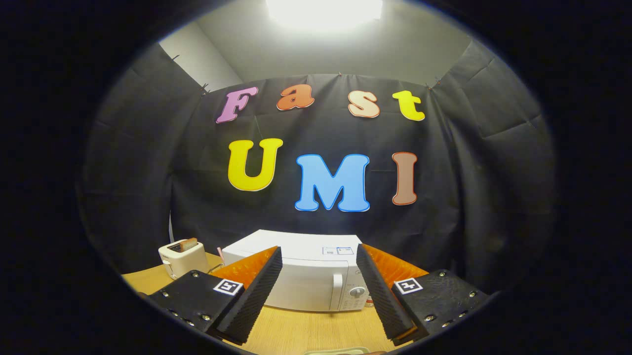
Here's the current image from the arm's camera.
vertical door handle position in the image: x=337, y=290
